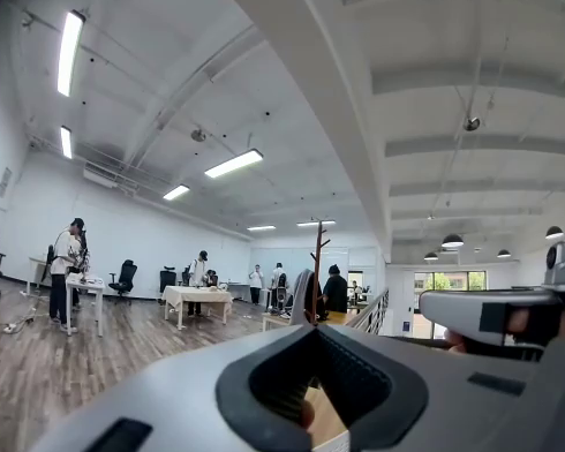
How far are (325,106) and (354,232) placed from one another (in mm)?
5127

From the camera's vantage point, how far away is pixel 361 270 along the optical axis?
494.7 cm

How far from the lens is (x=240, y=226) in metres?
6.456

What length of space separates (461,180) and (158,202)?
7980 mm

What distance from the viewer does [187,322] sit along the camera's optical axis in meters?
3.316

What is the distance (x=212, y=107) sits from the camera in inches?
96.10

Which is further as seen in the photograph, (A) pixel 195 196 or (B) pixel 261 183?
(A) pixel 195 196

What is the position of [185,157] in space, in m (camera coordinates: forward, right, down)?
(3.687, -2.210, -1.545)

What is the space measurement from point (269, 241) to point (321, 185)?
9.674 feet

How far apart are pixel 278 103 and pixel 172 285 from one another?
5.424m

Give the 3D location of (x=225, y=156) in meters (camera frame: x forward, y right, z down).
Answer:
(3.634, -1.238, -1.487)

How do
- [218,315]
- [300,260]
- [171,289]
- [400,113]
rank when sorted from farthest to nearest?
[300,260] → [218,315] → [171,289] → [400,113]

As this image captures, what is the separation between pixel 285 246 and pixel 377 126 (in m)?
4.550

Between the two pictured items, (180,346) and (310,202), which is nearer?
(180,346)

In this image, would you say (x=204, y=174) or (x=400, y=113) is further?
(x=204, y=174)

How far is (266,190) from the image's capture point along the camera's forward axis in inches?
197.27

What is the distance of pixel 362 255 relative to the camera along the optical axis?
16.746 feet

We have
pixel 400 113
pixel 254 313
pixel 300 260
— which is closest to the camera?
pixel 400 113

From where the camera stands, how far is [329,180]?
13.525 ft

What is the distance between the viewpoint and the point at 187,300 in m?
3.048

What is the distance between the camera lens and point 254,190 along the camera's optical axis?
16.635 feet

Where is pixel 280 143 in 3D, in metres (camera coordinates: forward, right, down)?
(3.162, -0.064, -1.550)

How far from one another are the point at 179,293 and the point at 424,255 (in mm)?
7464
